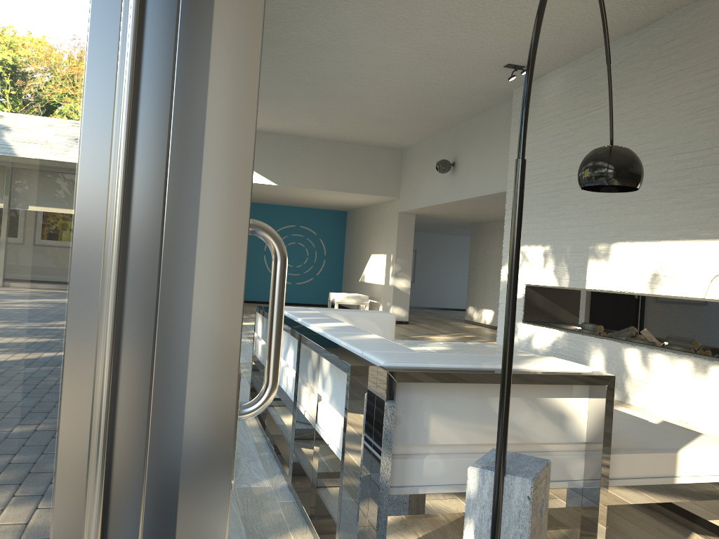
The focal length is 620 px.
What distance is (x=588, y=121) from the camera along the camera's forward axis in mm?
5677

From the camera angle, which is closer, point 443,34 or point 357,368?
point 357,368

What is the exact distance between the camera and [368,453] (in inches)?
72.4

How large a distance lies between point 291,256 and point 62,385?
13513mm

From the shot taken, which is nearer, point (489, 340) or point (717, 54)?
point (717, 54)

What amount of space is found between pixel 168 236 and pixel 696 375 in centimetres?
452

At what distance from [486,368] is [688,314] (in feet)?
28.4

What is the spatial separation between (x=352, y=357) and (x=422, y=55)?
4781mm

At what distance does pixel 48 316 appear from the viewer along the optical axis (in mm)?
304

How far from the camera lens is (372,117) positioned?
8737mm

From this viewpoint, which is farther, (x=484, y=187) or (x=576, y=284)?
(x=484, y=187)

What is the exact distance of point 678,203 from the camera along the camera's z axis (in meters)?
4.58

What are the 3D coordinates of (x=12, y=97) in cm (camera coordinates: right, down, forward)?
(-12, -6, 22)

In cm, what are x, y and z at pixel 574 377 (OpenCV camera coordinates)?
(67, 36, 194)

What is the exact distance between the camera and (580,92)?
19.1ft

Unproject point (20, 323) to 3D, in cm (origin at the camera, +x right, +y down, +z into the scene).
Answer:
(-14, 2, 25)

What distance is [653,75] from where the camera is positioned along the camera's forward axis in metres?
4.92

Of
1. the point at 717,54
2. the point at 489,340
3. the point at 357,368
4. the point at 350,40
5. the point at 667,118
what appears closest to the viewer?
the point at 357,368

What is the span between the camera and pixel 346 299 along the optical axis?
439 inches

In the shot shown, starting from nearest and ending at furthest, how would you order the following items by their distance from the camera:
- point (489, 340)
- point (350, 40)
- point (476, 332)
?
point (350, 40) < point (489, 340) < point (476, 332)

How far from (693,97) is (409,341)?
2933mm

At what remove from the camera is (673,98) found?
15.4 ft

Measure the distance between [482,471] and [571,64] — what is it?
5.40 metres
